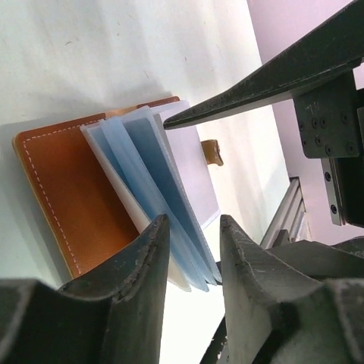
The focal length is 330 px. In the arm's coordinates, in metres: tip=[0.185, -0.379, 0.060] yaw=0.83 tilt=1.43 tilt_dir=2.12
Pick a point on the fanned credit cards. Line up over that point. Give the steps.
Fanned credit cards: at (151, 163)
Where the gripper would land: (114, 233)
Error right in the picture ≈ -0.007 m (as if seen from straight overhead; perspective puts the point's pixel right of the landing spot)
Error up in the picture ≈ 0.031 m
Picture right, in the arm's axes = (cos(yaw), sin(yaw)) = (cos(0.83), sin(0.83)) = (0.675, 0.738)
Picture up, in the arm's axes = (-sin(yaw), cos(yaw)) = (-0.738, 0.675)
Move = error right × picture right + error up × picture up = -0.007 × (0.675, 0.738) + 0.031 × (-0.738, 0.675) = (-0.028, 0.016) m
Goal = tip + move = (0.185, -0.379) + (-0.028, 0.016) = (0.157, -0.363) m
Length of the move = √((-0.028)² + 0.016²) = 0.032 m
Lined up before the move (within 0.02 m)? 0.032 ≥ 0.02, so no
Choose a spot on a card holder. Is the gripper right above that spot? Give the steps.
Card holder: at (68, 193)
Where the gripper would land: (114, 233)
Error right in the picture ≈ -0.033 m
Error up in the picture ≈ 0.012 m
Picture right, in the arm's axes = (cos(yaw), sin(yaw)) = (cos(0.83), sin(0.83)) = (0.675, 0.738)
Picture up, in the arm's axes = (-sin(yaw), cos(yaw)) = (-0.738, 0.675)
Move = error right × picture right + error up × picture up = -0.033 × (0.675, 0.738) + 0.012 × (-0.738, 0.675) = (-0.031, -0.016) m
Goal = tip + move = (0.185, -0.379) + (-0.031, -0.016) = (0.154, -0.395) m
Length of the move = √((-0.031)² + (-0.016)²) = 0.035 m
Lined up (within 0.02 m)? 0.035 ≥ 0.02, so no
